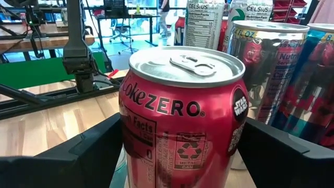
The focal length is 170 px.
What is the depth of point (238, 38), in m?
0.12
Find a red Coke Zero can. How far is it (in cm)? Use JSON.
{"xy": [180, 120], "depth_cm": 6.8}
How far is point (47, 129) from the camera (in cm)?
42.7
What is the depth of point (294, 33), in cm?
11.1
